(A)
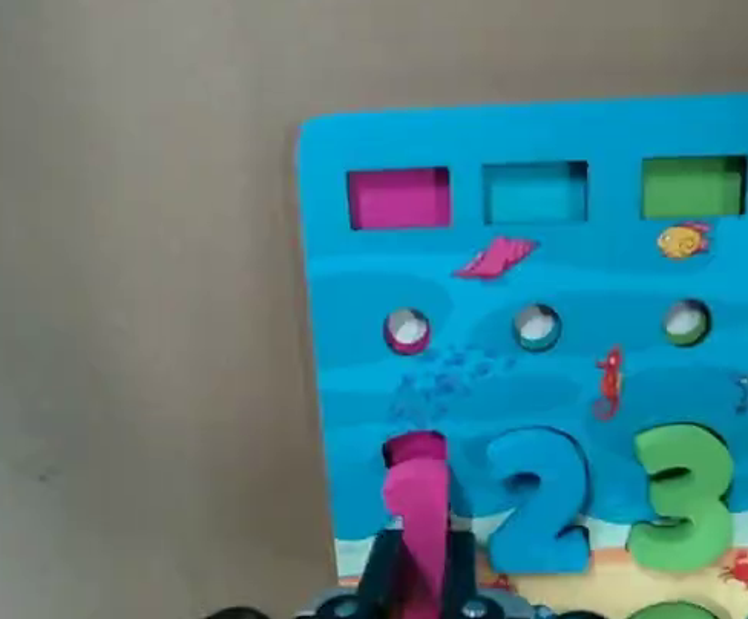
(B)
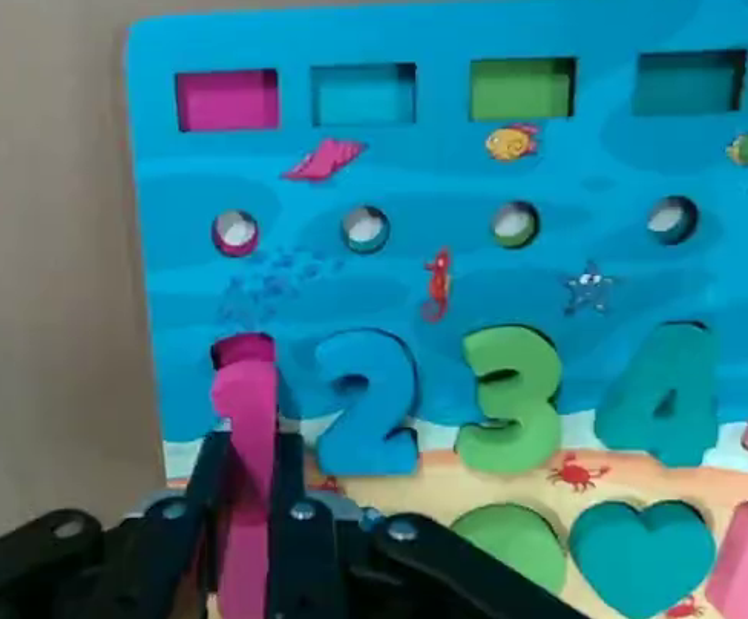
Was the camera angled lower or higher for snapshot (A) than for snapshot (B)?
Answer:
higher
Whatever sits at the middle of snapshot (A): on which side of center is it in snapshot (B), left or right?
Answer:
left
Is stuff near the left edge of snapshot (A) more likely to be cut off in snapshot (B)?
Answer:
yes
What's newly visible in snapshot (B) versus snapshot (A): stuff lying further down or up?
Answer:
down
